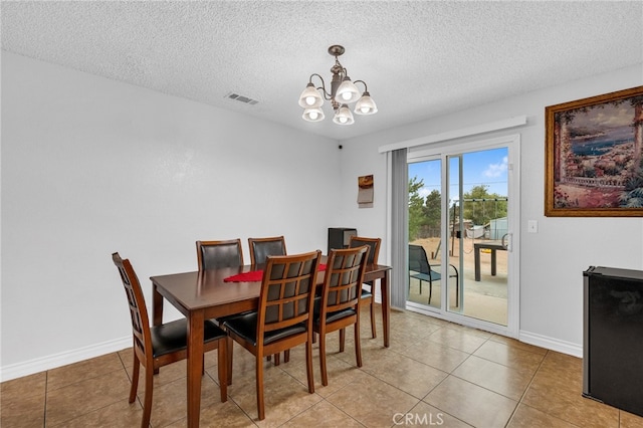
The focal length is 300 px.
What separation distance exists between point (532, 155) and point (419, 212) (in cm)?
140

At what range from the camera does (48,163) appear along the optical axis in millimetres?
2445

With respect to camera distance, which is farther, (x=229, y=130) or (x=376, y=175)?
(x=376, y=175)

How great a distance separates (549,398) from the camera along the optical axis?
2.03 meters

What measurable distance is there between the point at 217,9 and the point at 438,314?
147 inches

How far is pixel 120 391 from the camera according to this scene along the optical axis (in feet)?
6.93

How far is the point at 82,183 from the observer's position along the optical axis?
2.60 metres

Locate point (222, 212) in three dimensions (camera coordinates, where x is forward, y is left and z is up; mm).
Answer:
(3500, 1167, 18)

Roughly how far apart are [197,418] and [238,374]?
2.39 ft

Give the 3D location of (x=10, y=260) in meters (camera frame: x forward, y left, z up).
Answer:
(2.29, 2.40, -0.36)

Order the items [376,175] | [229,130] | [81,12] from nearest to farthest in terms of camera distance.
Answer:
[81,12]
[229,130]
[376,175]

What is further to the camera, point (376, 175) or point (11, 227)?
point (376, 175)

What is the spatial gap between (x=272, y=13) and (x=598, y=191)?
2.99m

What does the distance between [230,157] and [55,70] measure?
5.41 ft

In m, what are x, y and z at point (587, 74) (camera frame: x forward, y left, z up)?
(2.59, -2.32, 1.21)

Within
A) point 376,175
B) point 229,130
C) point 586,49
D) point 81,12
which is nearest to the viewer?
point 81,12

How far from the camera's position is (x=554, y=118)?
9.20 ft

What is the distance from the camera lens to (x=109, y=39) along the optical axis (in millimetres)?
2145

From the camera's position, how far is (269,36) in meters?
2.08

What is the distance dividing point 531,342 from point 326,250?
2719 mm

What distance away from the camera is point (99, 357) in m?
2.63

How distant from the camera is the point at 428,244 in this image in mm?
3836

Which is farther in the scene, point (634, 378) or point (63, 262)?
point (63, 262)
